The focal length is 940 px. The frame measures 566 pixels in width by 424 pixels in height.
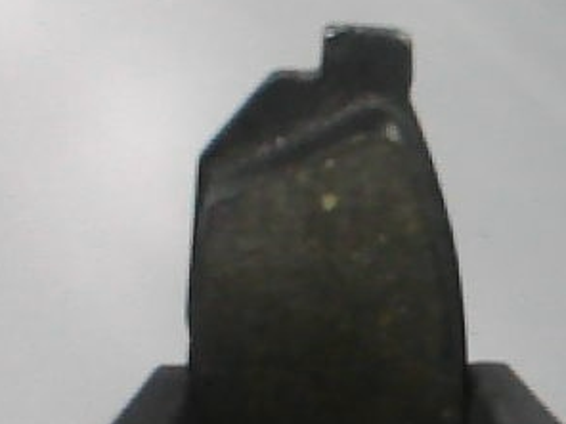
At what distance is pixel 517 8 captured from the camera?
2246 millimetres

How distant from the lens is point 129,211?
155.2 centimetres

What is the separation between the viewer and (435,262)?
0.110 metres

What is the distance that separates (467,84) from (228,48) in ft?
1.678

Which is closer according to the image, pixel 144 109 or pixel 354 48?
pixel 354 48

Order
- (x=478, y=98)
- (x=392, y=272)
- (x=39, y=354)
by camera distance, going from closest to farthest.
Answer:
(x=392, y=272) → (x=39, y=354) → (x=478, y=98)

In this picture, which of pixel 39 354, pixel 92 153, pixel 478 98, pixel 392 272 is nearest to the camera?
pixel 392 272

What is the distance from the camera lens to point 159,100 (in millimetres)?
1772

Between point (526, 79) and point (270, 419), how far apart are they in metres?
2.017

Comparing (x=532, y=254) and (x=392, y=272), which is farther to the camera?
(x=532, y=254)

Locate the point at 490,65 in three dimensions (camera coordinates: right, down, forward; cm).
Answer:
(45.6, -32.2, 204.7)

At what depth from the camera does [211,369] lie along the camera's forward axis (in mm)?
114

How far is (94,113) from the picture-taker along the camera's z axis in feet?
5.625

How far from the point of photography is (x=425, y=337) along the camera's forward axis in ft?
0.366

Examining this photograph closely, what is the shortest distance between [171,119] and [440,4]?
0.808 metres

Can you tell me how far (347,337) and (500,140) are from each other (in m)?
1.810

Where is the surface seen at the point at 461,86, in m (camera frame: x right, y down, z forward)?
(0.379, -0.266, 1.976)

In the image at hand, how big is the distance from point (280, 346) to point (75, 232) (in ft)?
4.685

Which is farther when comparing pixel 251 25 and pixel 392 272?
pixel 251 25

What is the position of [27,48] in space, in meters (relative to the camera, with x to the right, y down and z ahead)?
(-0.484, -0.311, 1.819)

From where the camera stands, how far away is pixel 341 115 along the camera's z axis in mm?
111

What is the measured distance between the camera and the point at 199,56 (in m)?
1.894
